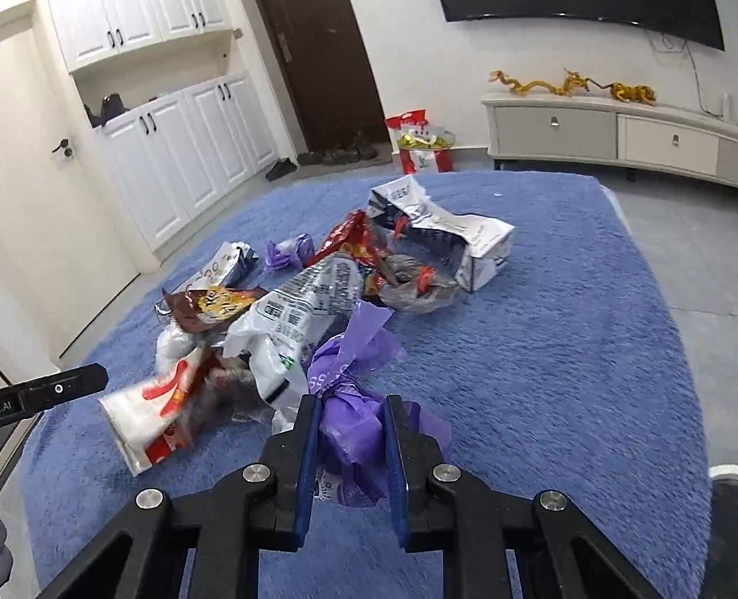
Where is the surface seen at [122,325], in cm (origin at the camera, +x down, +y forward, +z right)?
(3.1, 38.8, -33.0)

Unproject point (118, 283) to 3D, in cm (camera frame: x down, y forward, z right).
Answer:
(-11.5, 172.6, -149.6)

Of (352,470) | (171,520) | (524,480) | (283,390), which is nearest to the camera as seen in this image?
(171,520)

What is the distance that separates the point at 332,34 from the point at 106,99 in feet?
5.382

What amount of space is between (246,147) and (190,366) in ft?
8.548

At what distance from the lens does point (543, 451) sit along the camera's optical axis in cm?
15.6

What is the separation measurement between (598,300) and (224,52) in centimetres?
310.7

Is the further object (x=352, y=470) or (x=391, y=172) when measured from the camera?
(x=391, y=172)

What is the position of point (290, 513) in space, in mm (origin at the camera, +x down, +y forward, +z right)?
(46, 65, -17)

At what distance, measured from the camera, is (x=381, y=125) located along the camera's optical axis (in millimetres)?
2425

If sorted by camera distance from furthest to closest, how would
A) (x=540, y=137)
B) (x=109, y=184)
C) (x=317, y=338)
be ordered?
(x=109, y=184)
(x=540, y=137)
(x=317, y=338)

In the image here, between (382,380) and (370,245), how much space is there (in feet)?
0.369

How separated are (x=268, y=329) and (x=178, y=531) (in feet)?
0.543

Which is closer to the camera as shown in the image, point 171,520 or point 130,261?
point 171,520

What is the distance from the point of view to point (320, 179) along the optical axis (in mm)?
2226

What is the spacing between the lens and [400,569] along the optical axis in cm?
12.8

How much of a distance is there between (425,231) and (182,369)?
0.220 m

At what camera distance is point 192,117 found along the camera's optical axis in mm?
1895

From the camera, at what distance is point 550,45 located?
3.949 ft

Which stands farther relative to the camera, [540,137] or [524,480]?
[540,137]

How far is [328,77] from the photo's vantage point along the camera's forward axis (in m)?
2.333

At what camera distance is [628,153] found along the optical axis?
117.7 cm

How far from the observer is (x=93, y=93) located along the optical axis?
1329 mm
